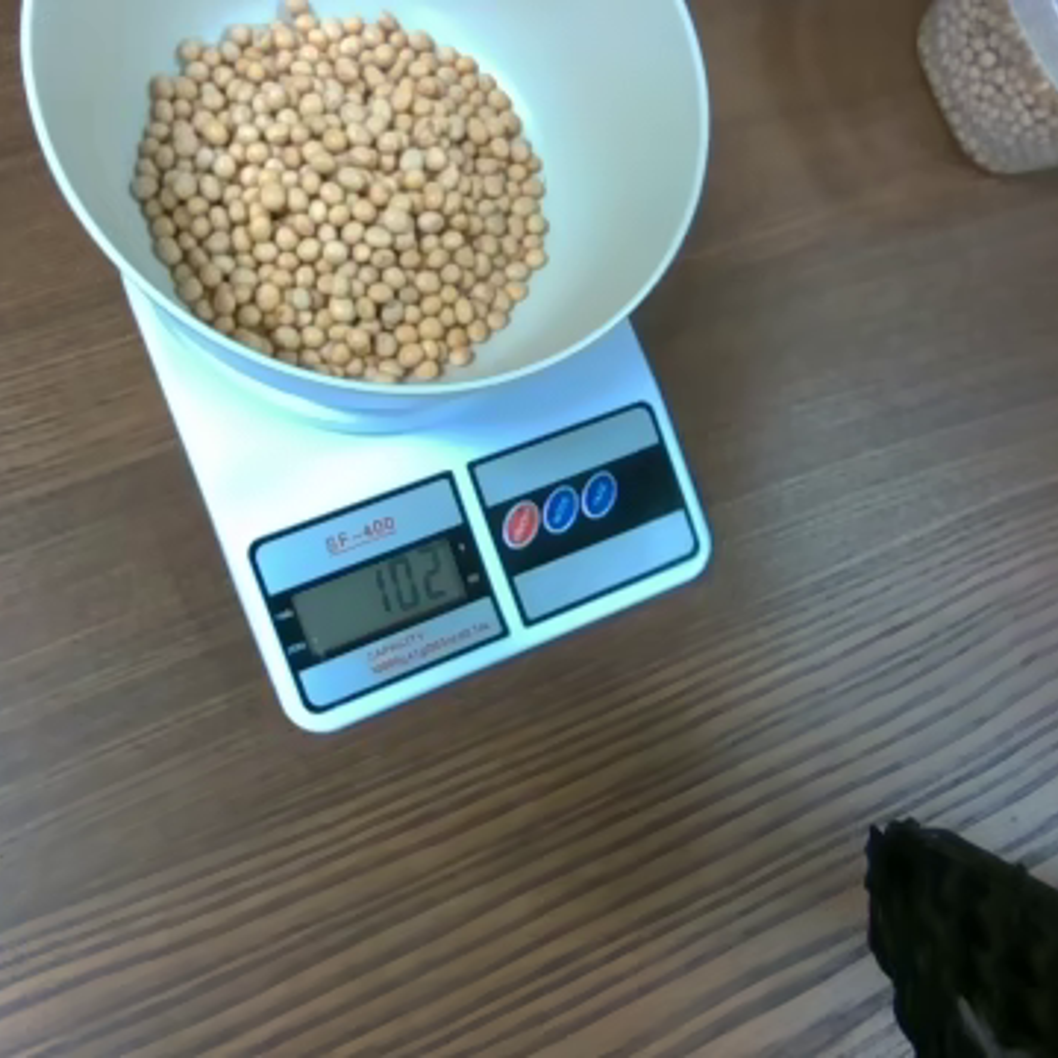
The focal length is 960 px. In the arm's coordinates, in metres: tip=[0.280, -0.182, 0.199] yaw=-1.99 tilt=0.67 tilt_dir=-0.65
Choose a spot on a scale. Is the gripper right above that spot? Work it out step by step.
Scale: at (439, 542)
Going straight down, the gripper lands at: (322, 766)
Offset right in the image: about 0.033 m
Offset up in the image: about 0.069 m
Image right, in the arm's axes = (cos(yaw), sin(yaw)) = (cos(-1.99), sin(-1.99)) = (-0.407, -0.913)
Image up, in the arm's axes = (-sin(yaw), cos(yaw)) = (0.913, -0.407)
Move = offset right * image right + offset up * image up = 0.033 * (-0.407, -0.913) + 0.069 * (0.913, -0.407) = (0.050, -0.058) m
Target = tip + move = (0.280, -0.182) + (0.050, -0.058) = (0.330, -0.240) m
Length of the move = sqrt(0.050^2 + (-0.058)^2) = 0.077 m
Lined up (within 0.02 m)? 0.077 >= 0.02, so no
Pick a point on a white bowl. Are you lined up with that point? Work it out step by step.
White bowl: at (598, 63)
Going straight down, the gripper lands at: (322, 766)
Offset right in the image: about 0.067 m
Offset up in the image: about 0.203 m
Image right, in the arm's axes = (cos(yaw), sin(yaw)) = (cos(-1.99), sin(-1.99)) = (-0.407, -0.913)
Image up, in the arm's axes = (-sin(yaw), cos(yaw)) = (0.913, -0.407)
Move = offset right * image right + offset up * image up = 0.067 * (-0.407, -0.913) + 0.203 * (0.913, -0.407) = (0.158, -0.144) m
Target = tip + move = (0.280, -0.182) + (0.158, -0.144) = (0.438, -0.326) m
Length of the move = sqrt(0.158^2 + (-0.144)^2) = 0.214 m
Lined up (within 0.02 m)? 0.214 >= 0.02, so no
